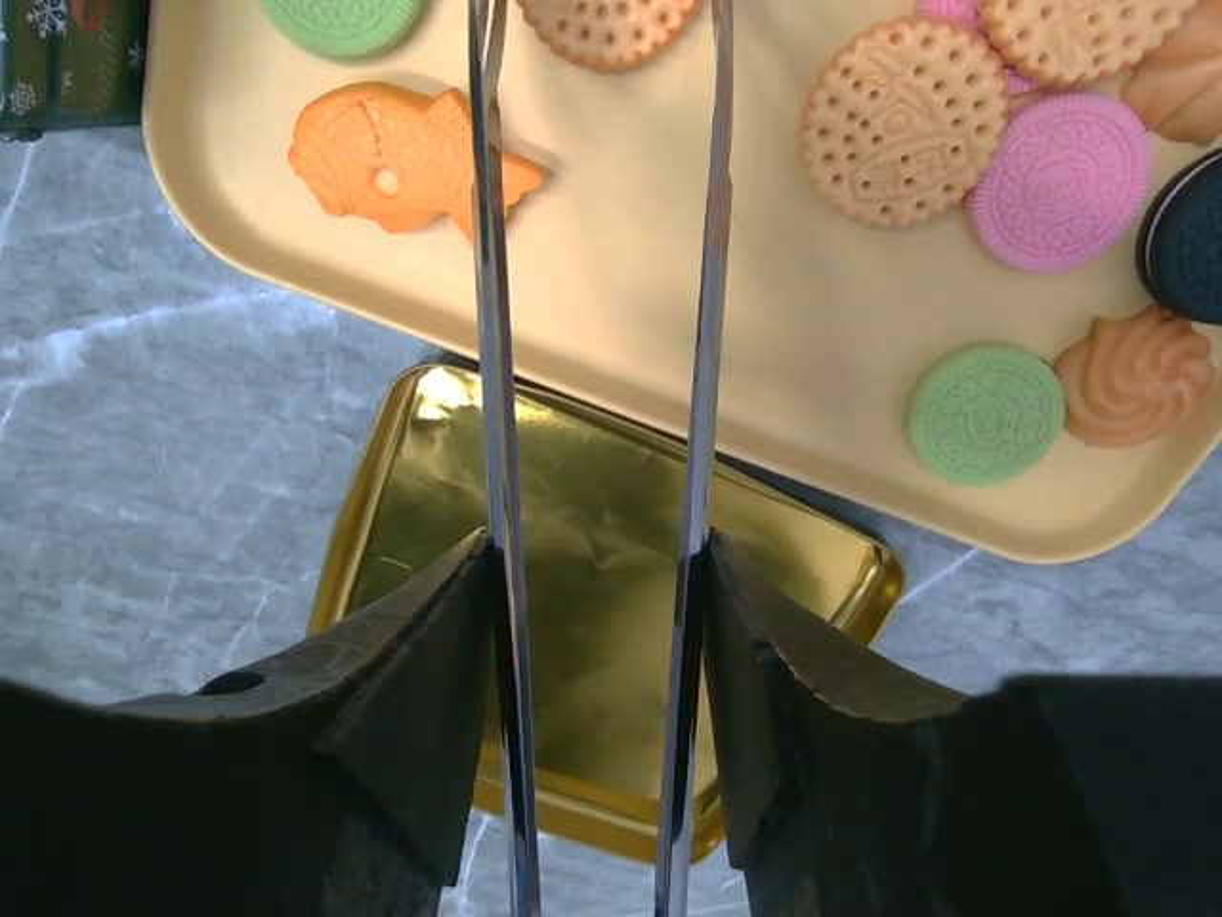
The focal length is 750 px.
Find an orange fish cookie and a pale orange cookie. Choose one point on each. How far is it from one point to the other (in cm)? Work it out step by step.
Orange fish cookie: at (379, 151), depth ≈ 18.8 cm
Pale orange cookie: at (905, 109), depth ≈ 17.7 cm
Gap in the image plane ≈ 12.9 cm
Depth gap = 18.8 − 17.7 = 1.1 cm
Total distance = √(gap in the image plane² + depth gap²) = √(12.9² + 1.1²) = 12.9 cm
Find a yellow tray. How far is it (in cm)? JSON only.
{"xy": [842, 306], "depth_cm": 21.4}
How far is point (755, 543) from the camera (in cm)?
25.2
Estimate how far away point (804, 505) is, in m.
0.24
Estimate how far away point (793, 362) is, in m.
0.22
